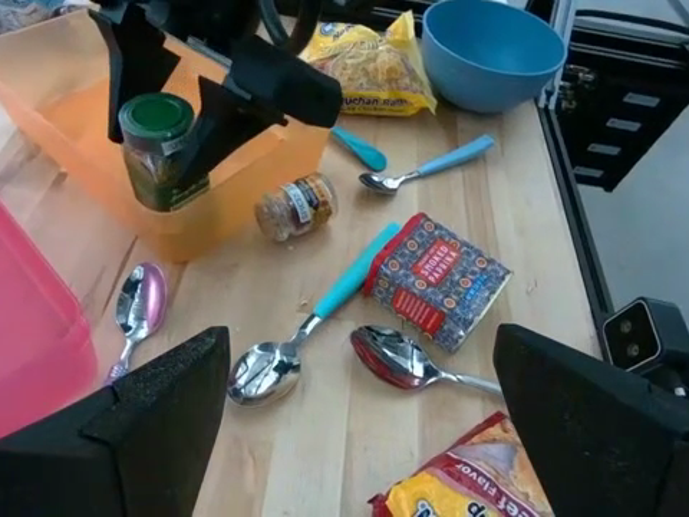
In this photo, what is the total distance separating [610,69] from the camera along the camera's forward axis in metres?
0.616

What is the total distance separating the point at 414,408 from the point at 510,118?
1.181 ft

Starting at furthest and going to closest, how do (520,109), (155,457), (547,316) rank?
(520,109), (547,316), (155,457)

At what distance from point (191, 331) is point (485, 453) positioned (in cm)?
20.1

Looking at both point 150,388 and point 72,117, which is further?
point 72,117

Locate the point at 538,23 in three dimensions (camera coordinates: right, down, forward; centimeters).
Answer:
(21.4, -25.9, 52.2)

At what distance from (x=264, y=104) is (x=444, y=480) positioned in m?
0.227

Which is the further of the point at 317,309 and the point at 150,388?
the point at 317,309

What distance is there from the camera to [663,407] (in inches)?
2.72

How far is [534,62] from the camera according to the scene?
516 mm

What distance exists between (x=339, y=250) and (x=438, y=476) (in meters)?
0.184

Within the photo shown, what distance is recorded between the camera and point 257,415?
0.288 meters

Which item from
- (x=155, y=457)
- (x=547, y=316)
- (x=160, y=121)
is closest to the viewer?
(x=155, y=457)

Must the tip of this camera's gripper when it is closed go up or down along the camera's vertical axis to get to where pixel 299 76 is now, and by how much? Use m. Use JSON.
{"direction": "up", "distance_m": 0.111}

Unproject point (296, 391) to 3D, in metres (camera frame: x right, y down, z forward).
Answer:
(-0.032, 0.086, 0.301)

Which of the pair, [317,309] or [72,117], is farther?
[72,117]

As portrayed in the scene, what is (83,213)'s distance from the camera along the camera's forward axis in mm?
359

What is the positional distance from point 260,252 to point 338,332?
9.0cm

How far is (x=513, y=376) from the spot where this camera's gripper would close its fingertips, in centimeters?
3.3

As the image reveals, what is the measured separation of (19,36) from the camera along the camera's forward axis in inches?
14.93

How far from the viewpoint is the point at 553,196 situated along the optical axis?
0.456 m

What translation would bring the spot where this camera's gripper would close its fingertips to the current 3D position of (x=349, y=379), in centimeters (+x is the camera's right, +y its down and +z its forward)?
(-0.2, 6.1, 20.1)

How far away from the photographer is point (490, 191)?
0.446 m

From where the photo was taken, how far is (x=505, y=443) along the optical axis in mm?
276

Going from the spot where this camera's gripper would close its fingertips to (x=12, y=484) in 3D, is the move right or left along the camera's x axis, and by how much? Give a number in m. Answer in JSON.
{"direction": "left", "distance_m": 0.035}

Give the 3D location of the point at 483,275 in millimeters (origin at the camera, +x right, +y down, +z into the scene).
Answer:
(95, 11, 324)

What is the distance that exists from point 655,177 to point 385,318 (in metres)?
2.031
